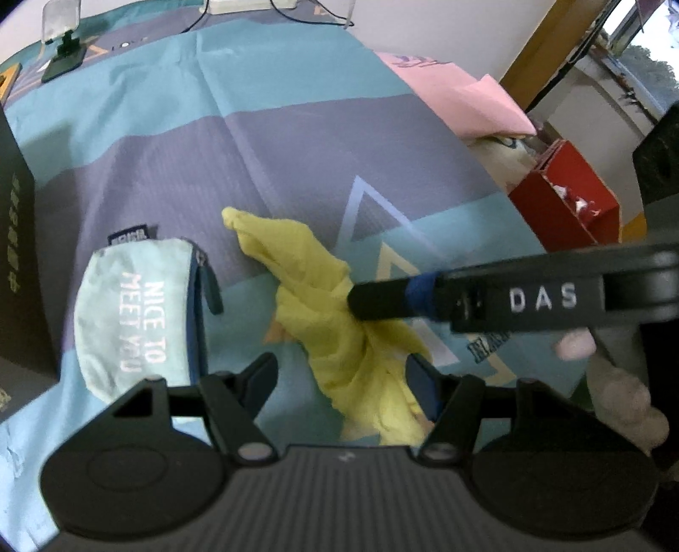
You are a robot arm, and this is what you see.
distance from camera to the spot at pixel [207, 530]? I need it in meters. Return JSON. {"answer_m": 0.033}
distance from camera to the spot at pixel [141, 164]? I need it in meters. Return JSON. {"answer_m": 0.196}
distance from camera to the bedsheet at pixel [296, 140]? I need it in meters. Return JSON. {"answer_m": 0.246}
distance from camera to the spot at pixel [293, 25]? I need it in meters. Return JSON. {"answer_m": 0.357}
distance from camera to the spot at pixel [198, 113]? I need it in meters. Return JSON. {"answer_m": 0.233}
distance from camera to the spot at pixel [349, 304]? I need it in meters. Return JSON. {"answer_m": 0.153}
